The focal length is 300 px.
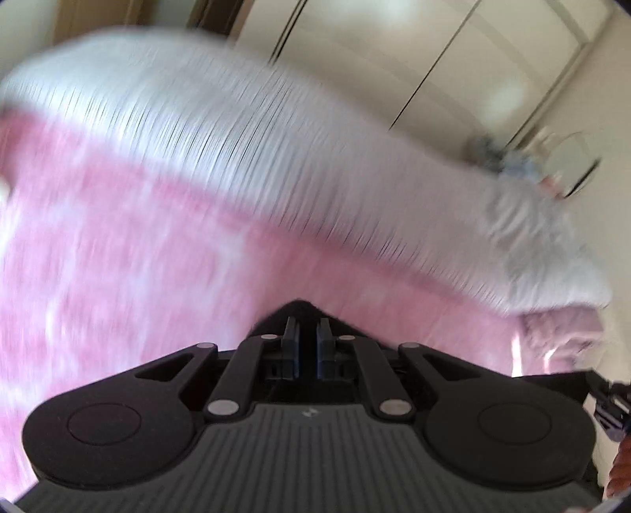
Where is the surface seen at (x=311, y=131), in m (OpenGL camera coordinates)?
(0.008, 0.247, -0.567)

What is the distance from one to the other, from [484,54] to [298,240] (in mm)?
1787

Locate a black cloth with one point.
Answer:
(300, 310)

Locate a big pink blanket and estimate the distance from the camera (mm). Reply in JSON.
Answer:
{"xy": [138, 276], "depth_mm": 343}

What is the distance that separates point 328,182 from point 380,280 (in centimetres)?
20.9

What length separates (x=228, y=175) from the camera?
1.529 feet

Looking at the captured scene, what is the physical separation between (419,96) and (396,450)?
1.92 meters

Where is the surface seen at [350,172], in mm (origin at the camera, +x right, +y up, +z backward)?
(80, 150, -535)

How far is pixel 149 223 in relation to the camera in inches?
15.73

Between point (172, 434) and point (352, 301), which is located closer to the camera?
point (172, 434)

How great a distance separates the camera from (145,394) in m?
0.06

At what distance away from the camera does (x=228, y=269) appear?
418 millimetres

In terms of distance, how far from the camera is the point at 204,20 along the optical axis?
1883mm

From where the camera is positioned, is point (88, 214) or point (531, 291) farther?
point (531, 291)

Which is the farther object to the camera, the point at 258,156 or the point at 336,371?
the point at 258,156

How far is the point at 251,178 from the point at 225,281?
17.8 centimetres

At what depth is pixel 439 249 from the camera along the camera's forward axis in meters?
0.56

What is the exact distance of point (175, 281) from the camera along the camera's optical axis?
36.8 cm

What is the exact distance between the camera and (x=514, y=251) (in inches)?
28.04
